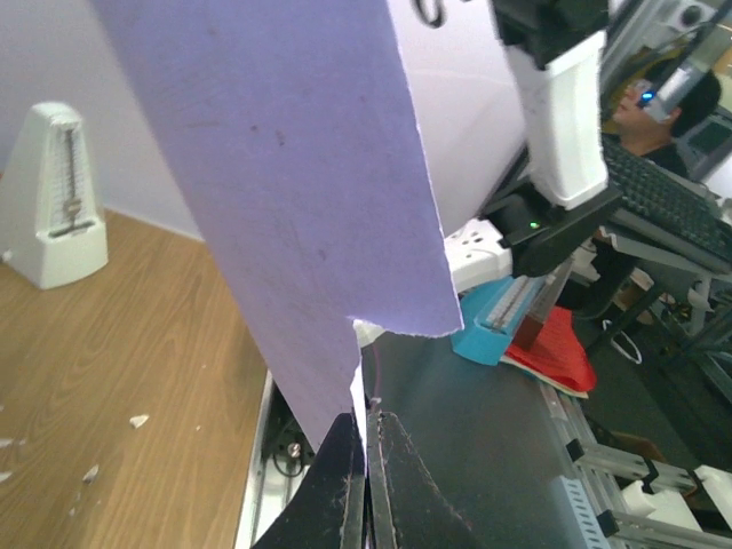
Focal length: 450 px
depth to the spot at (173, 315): 585 millimeters.
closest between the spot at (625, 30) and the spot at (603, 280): The spot at (625, 30).
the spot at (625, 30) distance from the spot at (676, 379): 3328 millimeters.
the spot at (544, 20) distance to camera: 311 millimeters.
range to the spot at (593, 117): 398 millimeters.
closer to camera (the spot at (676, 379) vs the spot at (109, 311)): The spot at (109, 311).
